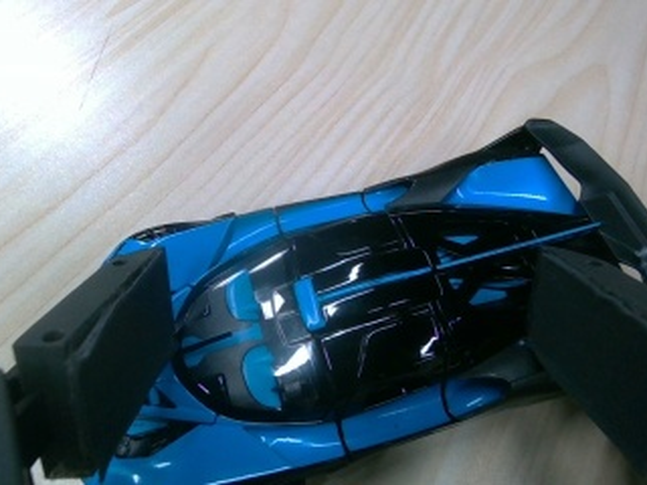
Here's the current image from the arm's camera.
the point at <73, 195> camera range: 0.140 m
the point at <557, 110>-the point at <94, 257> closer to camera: the point at <94, 257>
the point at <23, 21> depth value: 0.174 m
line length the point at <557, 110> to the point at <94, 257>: 0.176 m
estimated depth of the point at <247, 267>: 0.106 m
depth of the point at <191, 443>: 0.089 m
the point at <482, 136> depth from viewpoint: 0.164 m
